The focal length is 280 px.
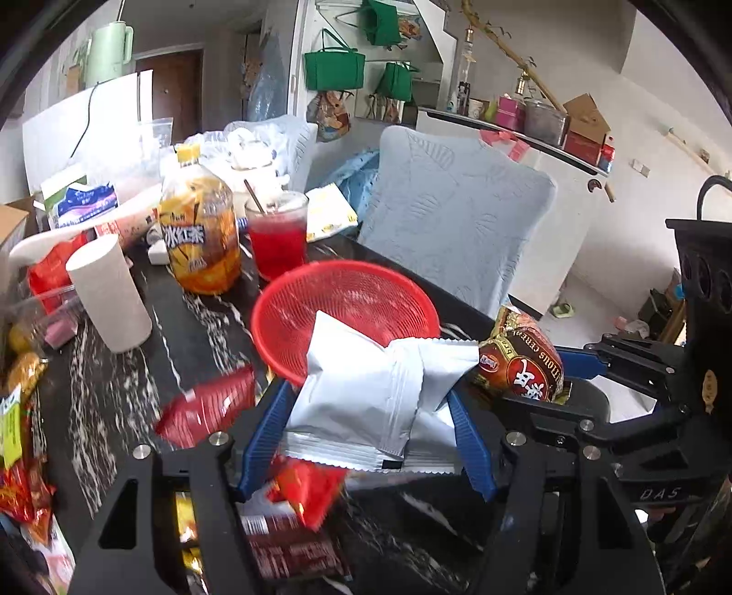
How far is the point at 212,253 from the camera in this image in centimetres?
30.4

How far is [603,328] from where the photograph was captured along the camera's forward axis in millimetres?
1559

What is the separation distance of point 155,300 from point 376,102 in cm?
241.9

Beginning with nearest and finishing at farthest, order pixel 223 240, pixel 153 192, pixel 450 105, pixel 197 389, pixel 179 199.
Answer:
1. pixel 197 389
2. pixel 179 199
3. pixel 223 240
4. pixel 153 192
5. pixel 450 105

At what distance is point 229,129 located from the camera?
66.7 centimetres

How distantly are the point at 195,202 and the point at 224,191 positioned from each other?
1.71 inches

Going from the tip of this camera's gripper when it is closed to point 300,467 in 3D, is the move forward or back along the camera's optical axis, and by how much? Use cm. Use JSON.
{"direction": "forward", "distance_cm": 3.6}

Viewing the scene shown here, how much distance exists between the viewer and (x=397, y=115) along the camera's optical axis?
2.058 metres

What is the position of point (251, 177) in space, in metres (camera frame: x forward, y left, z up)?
(0.440, 0.205, 0.240)

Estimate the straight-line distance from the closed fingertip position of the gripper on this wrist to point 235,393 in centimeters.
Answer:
10.0

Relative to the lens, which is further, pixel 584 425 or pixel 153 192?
pixel 153 192

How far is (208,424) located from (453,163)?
669mm

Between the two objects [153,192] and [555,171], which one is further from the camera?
[555,171]

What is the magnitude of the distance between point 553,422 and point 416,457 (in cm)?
6.2

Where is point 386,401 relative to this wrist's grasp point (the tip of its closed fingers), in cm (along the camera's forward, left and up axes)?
(-3.2, -0.8, 0.2)

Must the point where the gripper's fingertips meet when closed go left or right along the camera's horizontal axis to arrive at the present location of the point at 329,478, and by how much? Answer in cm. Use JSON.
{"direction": "left", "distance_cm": 2.3}

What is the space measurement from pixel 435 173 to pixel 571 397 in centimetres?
54.3

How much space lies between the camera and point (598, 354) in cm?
13.0

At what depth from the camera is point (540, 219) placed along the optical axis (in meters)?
0.479

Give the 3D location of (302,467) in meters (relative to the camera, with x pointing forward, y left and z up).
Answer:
(0.166, 0.042, -0.107)

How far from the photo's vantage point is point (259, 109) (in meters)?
1.580

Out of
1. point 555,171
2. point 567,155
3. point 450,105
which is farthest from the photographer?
point 450,105

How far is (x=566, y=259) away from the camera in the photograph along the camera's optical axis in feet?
4.167

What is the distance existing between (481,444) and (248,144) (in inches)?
21.73

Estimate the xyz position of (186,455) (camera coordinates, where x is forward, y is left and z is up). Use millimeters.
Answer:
(64, 54, -44)

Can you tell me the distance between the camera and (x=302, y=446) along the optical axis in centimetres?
10.0

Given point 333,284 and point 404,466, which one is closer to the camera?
point 404,466
